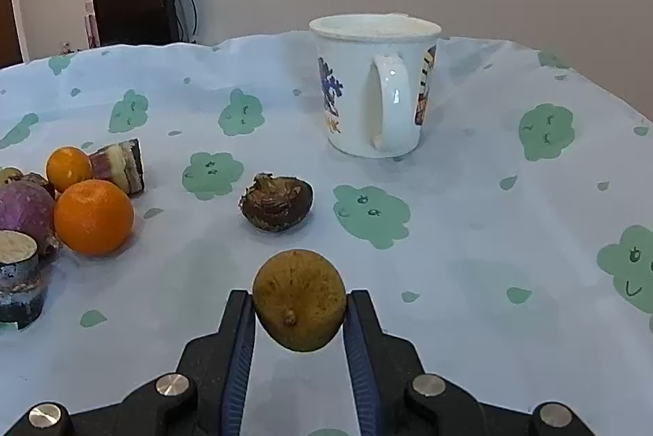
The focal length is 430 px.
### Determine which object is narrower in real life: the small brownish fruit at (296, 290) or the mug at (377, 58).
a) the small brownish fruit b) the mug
a)

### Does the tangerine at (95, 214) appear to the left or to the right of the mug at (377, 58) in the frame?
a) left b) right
a)

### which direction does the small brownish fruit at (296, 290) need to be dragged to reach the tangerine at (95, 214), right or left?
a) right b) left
b)

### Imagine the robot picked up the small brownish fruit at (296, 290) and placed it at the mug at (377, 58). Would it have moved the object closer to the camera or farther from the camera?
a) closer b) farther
b)

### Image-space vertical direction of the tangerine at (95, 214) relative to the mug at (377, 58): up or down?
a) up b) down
b)

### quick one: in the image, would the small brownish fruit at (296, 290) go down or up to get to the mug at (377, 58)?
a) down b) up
b)

